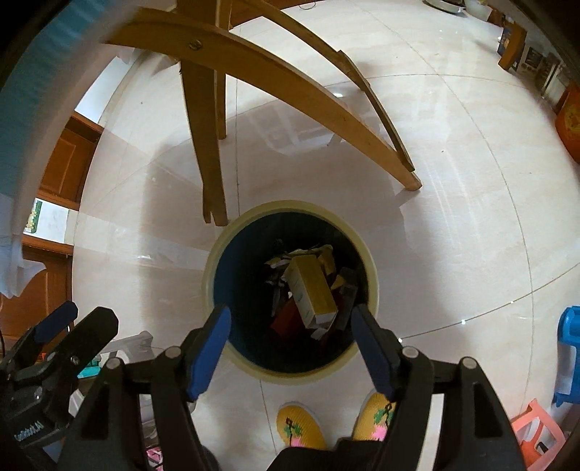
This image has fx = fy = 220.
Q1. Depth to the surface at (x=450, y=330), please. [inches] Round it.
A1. 15

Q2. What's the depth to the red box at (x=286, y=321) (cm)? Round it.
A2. 38

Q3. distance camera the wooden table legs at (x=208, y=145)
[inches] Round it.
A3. 10

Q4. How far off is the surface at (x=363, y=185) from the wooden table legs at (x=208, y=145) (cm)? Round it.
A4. 37

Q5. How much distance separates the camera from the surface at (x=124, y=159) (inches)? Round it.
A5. 37

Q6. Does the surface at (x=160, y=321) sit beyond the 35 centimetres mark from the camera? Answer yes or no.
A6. Yes

